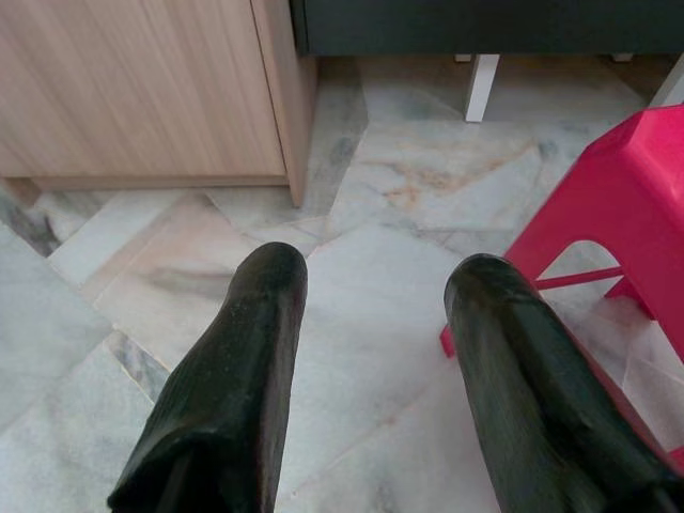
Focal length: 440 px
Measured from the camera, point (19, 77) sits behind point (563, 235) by 26 cm.
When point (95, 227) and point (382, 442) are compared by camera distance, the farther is point (95, 227).
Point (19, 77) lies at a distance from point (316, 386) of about 65 cm.
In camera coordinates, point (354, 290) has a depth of 76 cm.
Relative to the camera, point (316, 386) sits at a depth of 67 cm.
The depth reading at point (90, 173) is 81 cm.
